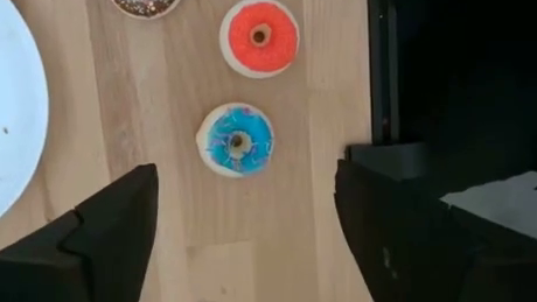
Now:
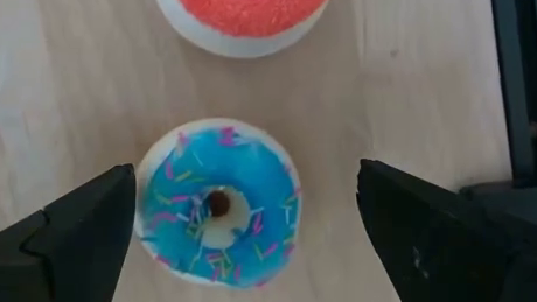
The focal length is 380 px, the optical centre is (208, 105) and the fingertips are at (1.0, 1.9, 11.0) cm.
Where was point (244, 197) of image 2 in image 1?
[249, 137]
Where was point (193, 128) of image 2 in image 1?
[231, 106]
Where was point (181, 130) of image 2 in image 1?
[226, 106]
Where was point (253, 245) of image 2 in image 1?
[251, 157]
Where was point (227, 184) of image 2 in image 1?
[244, 130]
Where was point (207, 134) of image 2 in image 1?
[238, 109]
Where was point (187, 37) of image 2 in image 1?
[234, 68]
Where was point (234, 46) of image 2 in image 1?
[254, 74]
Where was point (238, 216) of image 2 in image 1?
[245, 146]
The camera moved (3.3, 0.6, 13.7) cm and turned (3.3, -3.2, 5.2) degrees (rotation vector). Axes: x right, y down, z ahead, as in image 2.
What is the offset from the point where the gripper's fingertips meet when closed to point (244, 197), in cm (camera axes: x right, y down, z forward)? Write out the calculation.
Match in image 1: (249, 137)
Lens distortion: too large to triangulate
Depth by eye ≈ 10.3 cm
Right of the camera = (x - centre x) * depth / focal length = (244 - 208) * 10.3 / 380 = 1.0 cm
Down from the camera = (y - centre y) * depth / focal length = (197 - 105) * 10.3 / 380 = 2.5 cm
Offset = (right, down, depth) - fingertips = (1.0, 2.5, 10.3) - (1.0, 1.9, 11.0) = (0.0, 0.6, -0.7) cm
Between the fingers? yes
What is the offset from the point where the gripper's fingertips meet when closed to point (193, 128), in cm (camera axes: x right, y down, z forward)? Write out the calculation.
Match in image 1: (231, 106)
Lens distortion: small
Corrected for the turn = (231, 106) rotated by (-3.3, 3.2, -5.2) degrees = (253, 125)
Shift in x = 253 - 193 = 60 px
Pixels from centre = 253 - 208 = 45 px
Depth = (focal length * move right - pixels from centre * move ahead) / shift = (380 * 3.3 - 45 * 13.7) / 60 = (1254 - 616.5) / 60 = 637.5 / 60 = 10.6 cm
Right of the camera = (x - centre x) * depth / focal length = (193 - 208) * 10.6 / 380 = -0.4 cm
Down from the camera = (y - centre y) * depth / focal length = (128 - 105) * 10.6 / 380 = 0.6 cm
Offset = (right, down, depth) - fingertips = (-0.4, 0.6, 10.6) - (1.0, 1.9, 11.0) = (-1.4, -1.3, -0.4) cm
Between the fingers? maybe
